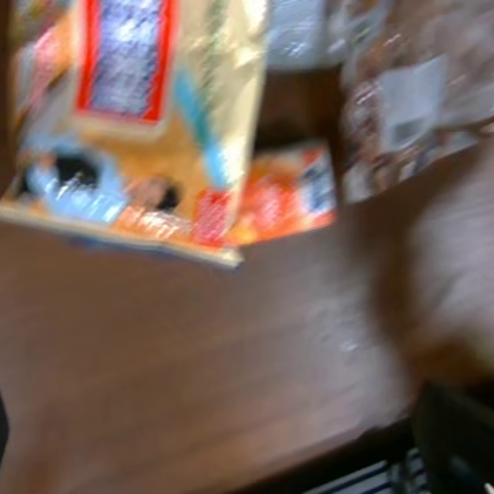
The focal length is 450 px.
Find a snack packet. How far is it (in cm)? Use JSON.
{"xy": [137, 70], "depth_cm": 21.4}
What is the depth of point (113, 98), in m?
0.21
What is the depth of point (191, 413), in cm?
33.5
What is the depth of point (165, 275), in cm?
29.4
